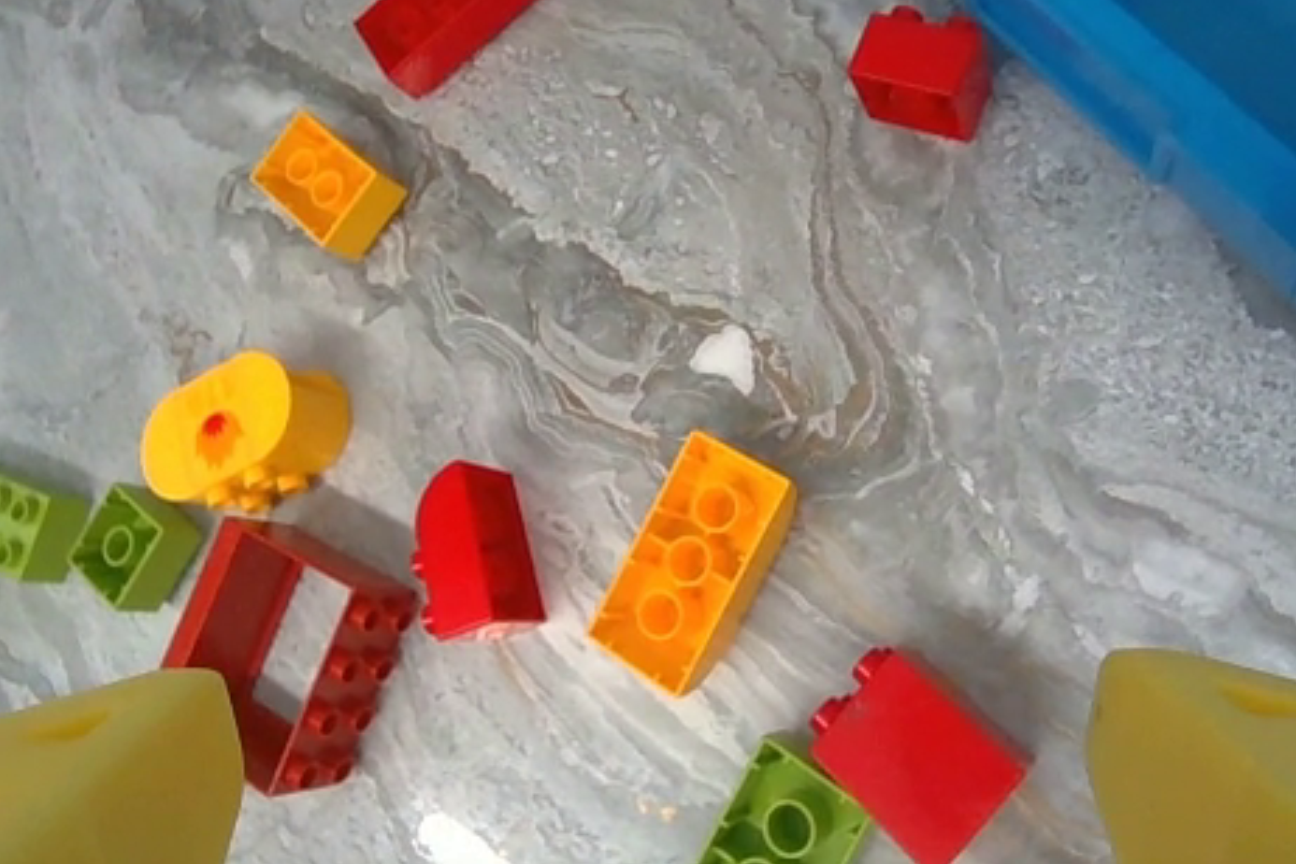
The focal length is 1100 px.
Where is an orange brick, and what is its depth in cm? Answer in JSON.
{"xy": [694, 562], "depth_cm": 29.2}
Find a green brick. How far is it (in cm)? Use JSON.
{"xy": [758, 856], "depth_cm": 26.9}
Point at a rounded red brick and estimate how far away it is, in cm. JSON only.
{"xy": [478, 554], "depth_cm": 30.5}
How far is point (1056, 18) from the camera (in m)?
0.263
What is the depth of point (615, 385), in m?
0.338
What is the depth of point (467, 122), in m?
0.389
